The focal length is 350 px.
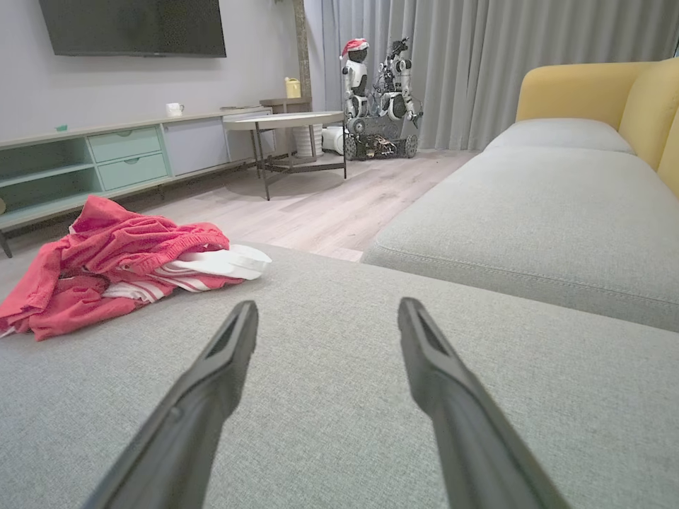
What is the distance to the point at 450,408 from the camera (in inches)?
2.80

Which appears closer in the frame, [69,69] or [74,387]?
[74,387]

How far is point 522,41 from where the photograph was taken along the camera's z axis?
10.220 ft

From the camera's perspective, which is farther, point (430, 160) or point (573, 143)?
point (430, 160)

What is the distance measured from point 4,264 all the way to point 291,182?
69.15 inches

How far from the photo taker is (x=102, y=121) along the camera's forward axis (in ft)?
7.05

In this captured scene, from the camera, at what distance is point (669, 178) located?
103.2cm

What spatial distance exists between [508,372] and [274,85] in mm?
3670

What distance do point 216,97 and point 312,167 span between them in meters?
1.06

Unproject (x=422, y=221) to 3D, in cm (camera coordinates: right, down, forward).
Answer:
(15.6, -6.1, 67.1)

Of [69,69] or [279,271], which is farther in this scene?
[69,69]

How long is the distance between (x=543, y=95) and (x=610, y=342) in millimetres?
2688

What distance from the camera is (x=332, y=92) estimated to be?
4107 mm

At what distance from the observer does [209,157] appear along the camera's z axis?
8.198 ft

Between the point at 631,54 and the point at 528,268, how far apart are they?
11.054 feet

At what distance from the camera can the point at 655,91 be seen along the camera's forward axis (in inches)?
55.91

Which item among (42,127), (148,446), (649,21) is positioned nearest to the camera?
(148,446)

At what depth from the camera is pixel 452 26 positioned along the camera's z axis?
3328 millimetres

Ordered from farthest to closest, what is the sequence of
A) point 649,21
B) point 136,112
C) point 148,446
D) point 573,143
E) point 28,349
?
point 649,21 → point 136,112 → point 573,143 → point 28,349 → point 148,446

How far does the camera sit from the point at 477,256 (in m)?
0.56

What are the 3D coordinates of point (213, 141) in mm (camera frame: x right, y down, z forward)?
(-900, -806, 2499)

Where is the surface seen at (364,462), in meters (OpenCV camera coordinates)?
(0.016, 0.128, 0.204)

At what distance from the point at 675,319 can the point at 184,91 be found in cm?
297.9
